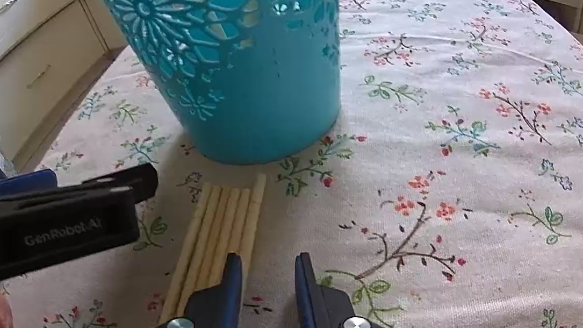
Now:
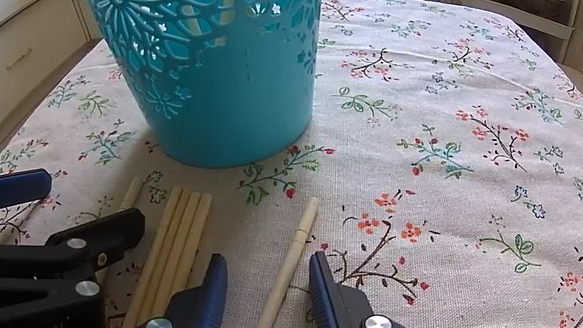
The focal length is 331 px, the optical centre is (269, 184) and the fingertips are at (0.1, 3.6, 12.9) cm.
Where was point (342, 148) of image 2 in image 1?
[372, 135]
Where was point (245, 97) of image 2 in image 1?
[276, 93]
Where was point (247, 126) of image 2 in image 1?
[280, 121]
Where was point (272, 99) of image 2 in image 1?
[301, 93]
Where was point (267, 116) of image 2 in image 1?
[298, 110]
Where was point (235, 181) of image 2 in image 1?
[273, 175]
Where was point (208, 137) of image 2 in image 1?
[243, 135]
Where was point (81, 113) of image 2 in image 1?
[113, 122]
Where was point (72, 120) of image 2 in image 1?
[104, 130]
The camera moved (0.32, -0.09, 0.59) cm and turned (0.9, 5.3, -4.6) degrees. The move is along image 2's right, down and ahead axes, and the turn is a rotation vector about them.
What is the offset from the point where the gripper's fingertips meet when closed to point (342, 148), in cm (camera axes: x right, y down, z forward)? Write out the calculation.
Same point in image 1: (372, 135)
Lens distortion: small
Corrected for the turn = (372, 135) rotated by (-0.9, -5.3, 4.6) degrees = (342, 148)
Shift in x = 342 - 342 = 0 px, too small to triangulate
Estimated depth ≈ 17.3 cm
Right of the camera = (x - centre x) * depth / focal length = (342 - 269) * 17.3 / 331 = 3.8 cm
Down from the camera = (y - centre y) * depth / focal length = (148 - 184) * 17.3 / 331 = -1.9 cm
From the fingertips = (right, down, depth) - fingertips = (3.8, -1.9, 17.3) - (0.1, 3.6, 12.9) = (3.7, -5.5, 4.4) cm
Would closing now pinch that exact spot? no
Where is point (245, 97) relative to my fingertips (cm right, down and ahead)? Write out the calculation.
Same point in image 1: (276, 93)
Lens distortion: small
Corrected for the turn = (276, 93) rotated by (-0.9, -5.3, 4.6) degrees = (252, 98)
Shift in x = 252 - 245 = 7 px, too small to triangulate
Estimated depth ≈ 14.0 cm
Right of the camera = (x - centre x) * depth / focal length = (245 - 269) * 14.0 / 331 = -1.0 cm
Down from the camera = (y - centre y) * depth / focal length = (97 - 184) * 14.0 / 331 = -3.7 cm
From the fingertips = (right, down, depth) - fingertips = (-1.0, -3.7, 14.0) - (0.1, 3.6, 12.9) = (-1.1, -7.3, 1.1) cm
Would closing now pinch that exact spot? no
